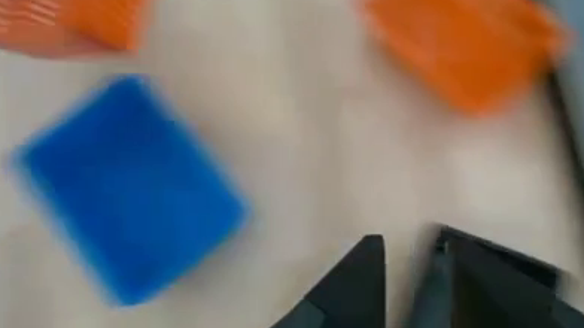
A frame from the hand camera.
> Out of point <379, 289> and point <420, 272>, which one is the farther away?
point <420, 272>
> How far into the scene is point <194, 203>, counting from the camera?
0.449 meters
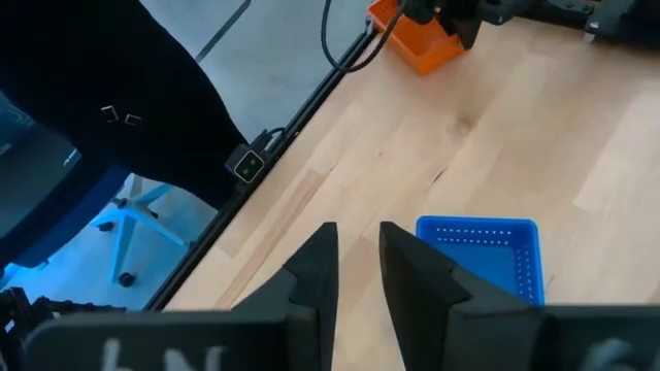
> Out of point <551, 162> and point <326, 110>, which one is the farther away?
point <326, 110>
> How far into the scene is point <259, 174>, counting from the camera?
0.534 meters
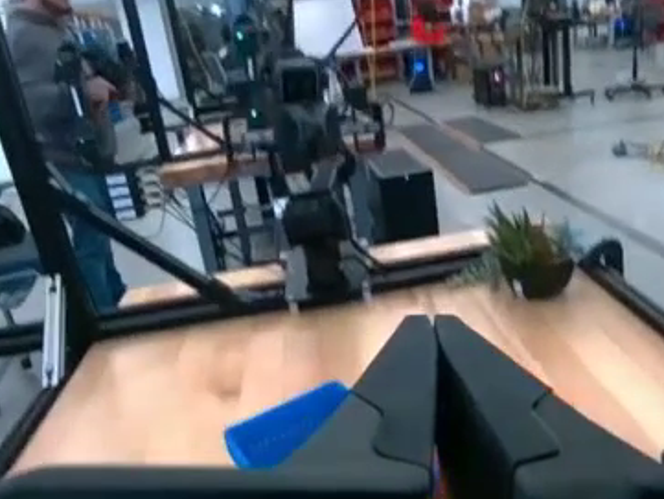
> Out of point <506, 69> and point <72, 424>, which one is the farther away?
point <506, 69>
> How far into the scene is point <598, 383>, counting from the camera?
0.592 meters
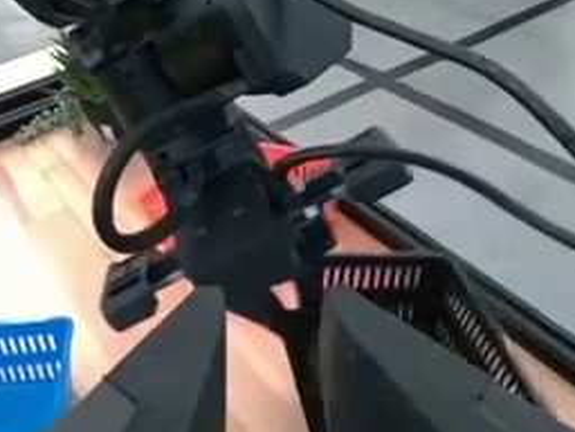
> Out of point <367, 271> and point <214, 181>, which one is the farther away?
point <367, 271>
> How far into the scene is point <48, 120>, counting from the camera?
0.798 meters
